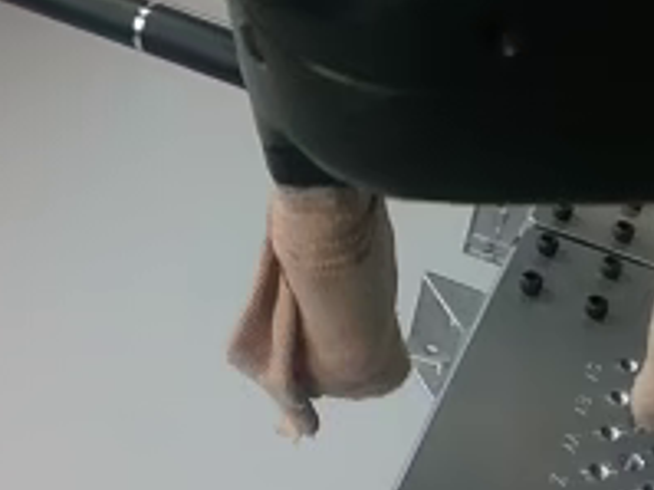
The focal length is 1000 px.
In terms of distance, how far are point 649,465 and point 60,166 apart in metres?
1.451

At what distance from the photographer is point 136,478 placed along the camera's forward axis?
1.236 meters

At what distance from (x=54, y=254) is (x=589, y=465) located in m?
1.273

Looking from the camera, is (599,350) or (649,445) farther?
(599,350)

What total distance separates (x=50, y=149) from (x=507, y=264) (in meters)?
1.394

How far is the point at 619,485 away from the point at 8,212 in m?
1.372

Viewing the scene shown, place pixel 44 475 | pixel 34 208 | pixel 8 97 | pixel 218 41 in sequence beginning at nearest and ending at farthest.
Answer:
pixel 218 41 < pixel 44 475 < pixel 34 208 < pixel 8 97

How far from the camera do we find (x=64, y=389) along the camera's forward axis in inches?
52.34

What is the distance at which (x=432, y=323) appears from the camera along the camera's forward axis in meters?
0.437

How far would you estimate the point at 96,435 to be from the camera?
1280mm

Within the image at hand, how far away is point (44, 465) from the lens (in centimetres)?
123.8

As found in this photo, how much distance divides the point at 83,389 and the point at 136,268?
0.801ft

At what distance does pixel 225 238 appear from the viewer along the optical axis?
1602 millimetres

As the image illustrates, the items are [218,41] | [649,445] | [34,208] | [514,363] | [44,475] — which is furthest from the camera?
[34,208]

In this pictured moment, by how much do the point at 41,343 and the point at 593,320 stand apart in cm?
110.0

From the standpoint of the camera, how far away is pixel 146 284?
149.9 centimetres

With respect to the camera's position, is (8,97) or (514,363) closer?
(514,363)

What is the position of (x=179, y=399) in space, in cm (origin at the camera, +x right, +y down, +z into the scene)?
(-19.1, 20.2, 133.7)

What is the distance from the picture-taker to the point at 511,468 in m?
0.336

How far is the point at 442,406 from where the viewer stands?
0.356 meters

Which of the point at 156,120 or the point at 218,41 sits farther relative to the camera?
the point at 156,120

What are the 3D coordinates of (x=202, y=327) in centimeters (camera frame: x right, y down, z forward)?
(-17.4, 11.7, 144.6)

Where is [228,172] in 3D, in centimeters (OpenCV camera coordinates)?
(-16.3, -12.1, 173.5)
